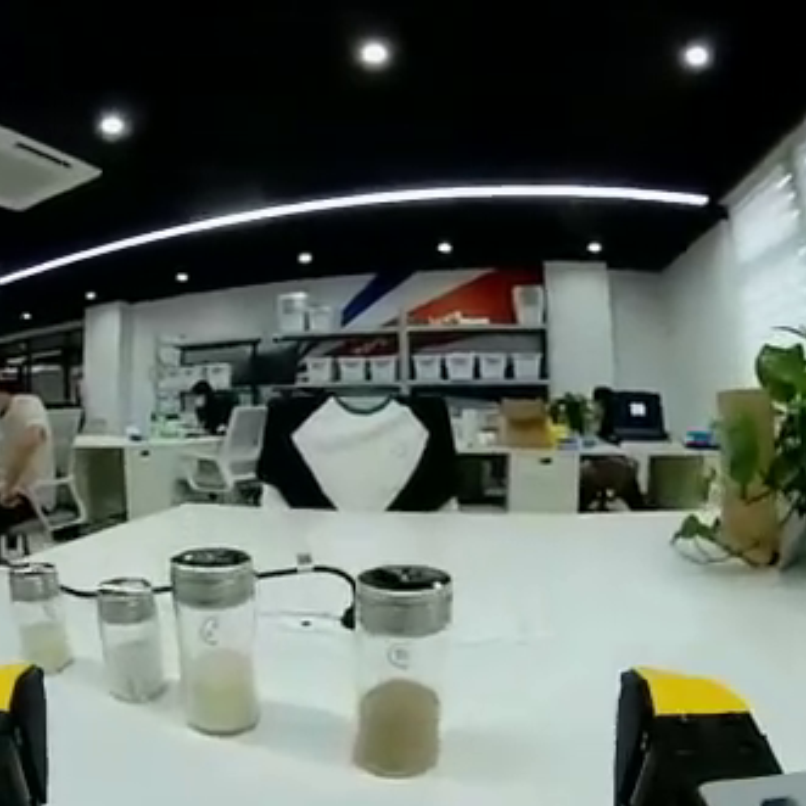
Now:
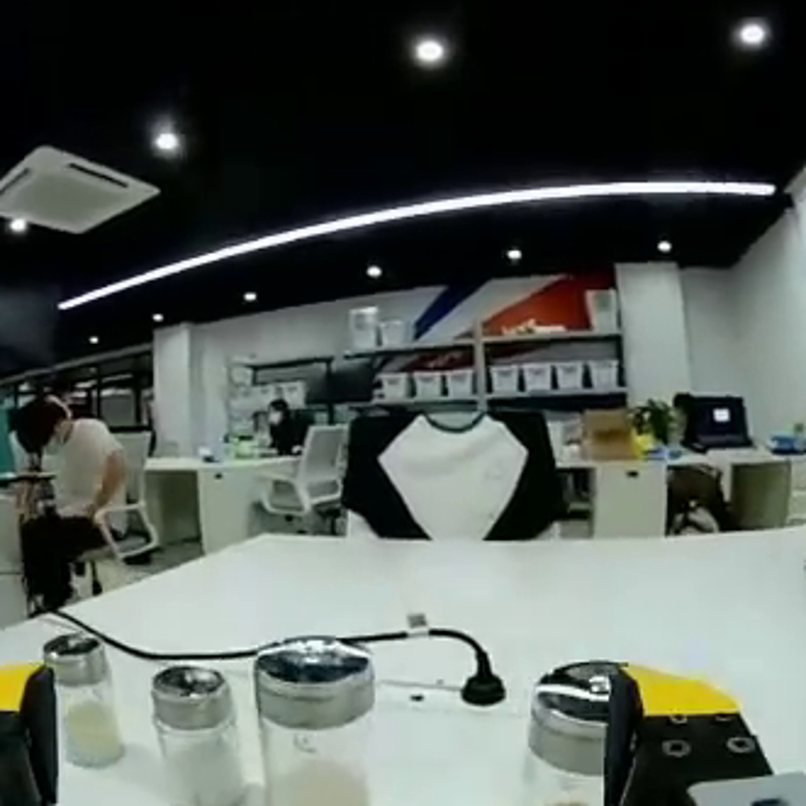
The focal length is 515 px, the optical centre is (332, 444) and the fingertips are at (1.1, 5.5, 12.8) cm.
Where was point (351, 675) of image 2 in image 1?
[239, 564]
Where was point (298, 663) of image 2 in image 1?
[201, 560]
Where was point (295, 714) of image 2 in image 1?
[197, 594]
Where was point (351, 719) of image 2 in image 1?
[240, 602]
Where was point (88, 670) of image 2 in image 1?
[44, 588]
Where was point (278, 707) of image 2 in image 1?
[185, 589]
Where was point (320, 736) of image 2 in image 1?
[218, 623]
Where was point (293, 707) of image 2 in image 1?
[195, 588]
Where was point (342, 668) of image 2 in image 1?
[232, 559]
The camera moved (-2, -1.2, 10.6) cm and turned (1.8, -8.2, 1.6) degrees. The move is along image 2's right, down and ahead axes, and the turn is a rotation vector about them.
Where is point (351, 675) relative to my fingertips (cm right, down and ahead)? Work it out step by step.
In image 1: (239, 564)
Lens distortion: too large to triangulate
Depth ≈ 19.6 cm
Right of the camera ≈ 0.8 cm
Down from the camera ≈ 9.5 cm
Offset = (right, down, depth) - fingertips = (0.8, 9.5, 19.6) - (1.1, 5.5, 12.8) = (-0.3, 4.0, 6.8) cm
Between the fingers? no
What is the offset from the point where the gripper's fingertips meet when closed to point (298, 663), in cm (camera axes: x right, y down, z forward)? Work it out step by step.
In image 1: (201, 560)
Lens distortion: too large to triangulate
Depth ≈ 20.7 cm
Right of the camera ≈ -1.5 cm
Down from the camera ≈ 9.5 cm
Offset = (right, down, depth) - fingertips = (-1.5, 9.5, 20.7) - (1.1, 5.5, 12.8) = (-2.6, 4.0, 7.9) cm
Between the fingers? no
